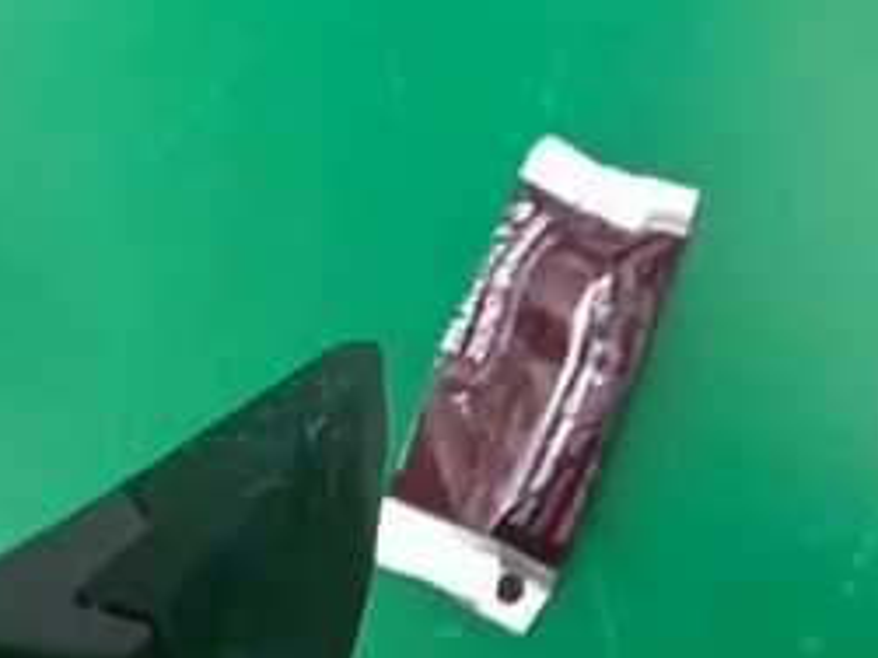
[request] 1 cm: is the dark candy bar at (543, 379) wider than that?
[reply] Yes
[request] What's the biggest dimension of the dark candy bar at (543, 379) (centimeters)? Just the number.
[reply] 7.5
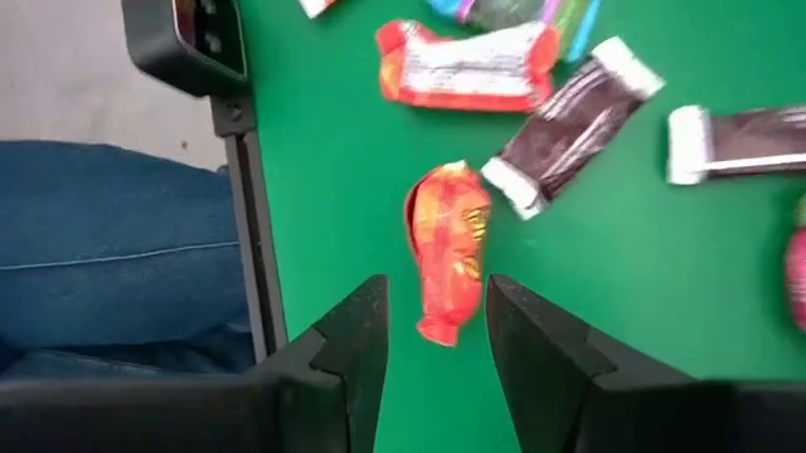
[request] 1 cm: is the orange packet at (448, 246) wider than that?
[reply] Yes
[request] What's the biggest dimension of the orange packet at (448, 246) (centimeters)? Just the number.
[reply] 7.6
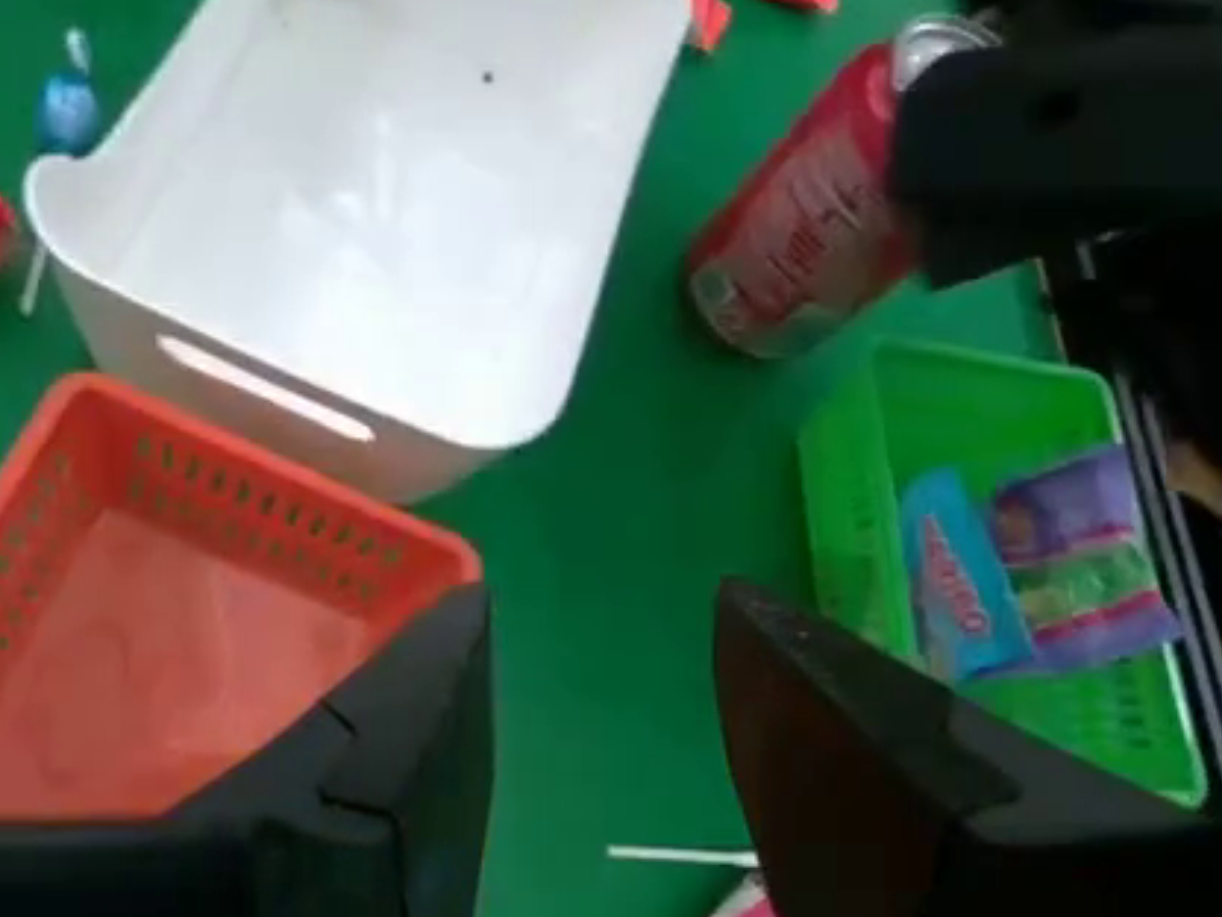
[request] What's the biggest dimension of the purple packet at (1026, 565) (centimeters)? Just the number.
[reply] 6.8
